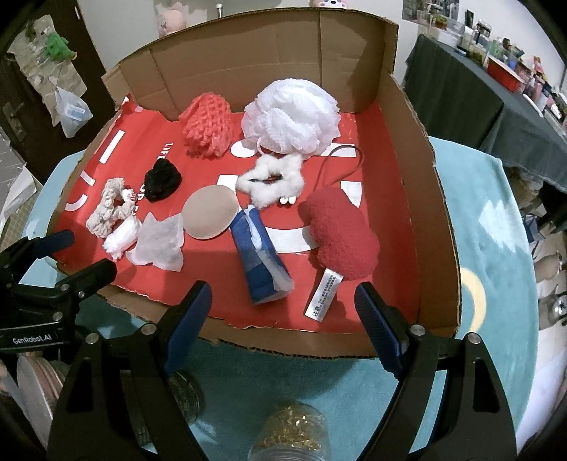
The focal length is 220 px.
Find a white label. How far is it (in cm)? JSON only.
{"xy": [324, 293], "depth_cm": 14.0}
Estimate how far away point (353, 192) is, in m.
0.188
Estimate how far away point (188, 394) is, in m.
0.116
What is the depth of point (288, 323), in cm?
13.9
